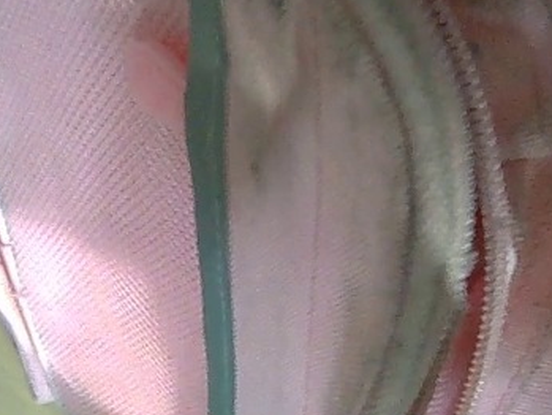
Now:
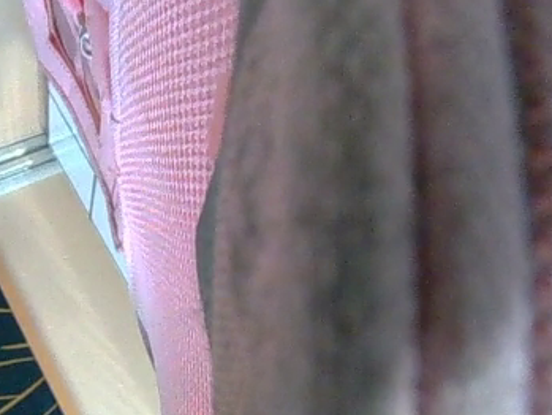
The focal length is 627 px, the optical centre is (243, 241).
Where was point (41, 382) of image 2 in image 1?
out of view
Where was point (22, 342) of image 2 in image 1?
out of view
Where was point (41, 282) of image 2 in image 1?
out of view
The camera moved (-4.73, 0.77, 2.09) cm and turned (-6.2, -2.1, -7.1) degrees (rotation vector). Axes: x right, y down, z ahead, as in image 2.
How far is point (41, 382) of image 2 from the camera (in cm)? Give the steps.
Match in image 1: out of view, so can't triangulate
Estimated depth ≈ 67.7 cm
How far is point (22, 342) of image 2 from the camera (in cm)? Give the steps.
Match in image 1: out of view, so can't triangulate
Estimated depth ≈ 68.7 cm
